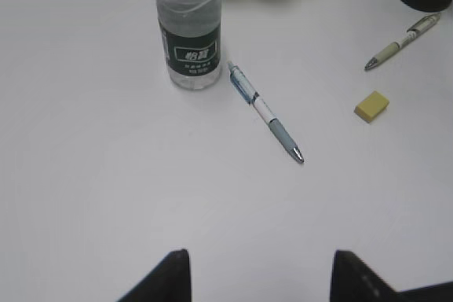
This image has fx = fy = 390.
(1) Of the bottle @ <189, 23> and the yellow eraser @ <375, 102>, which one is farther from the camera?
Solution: yellow eraser
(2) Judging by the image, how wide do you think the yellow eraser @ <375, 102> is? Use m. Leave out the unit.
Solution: 0.022
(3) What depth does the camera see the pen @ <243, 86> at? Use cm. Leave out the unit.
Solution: 42.1
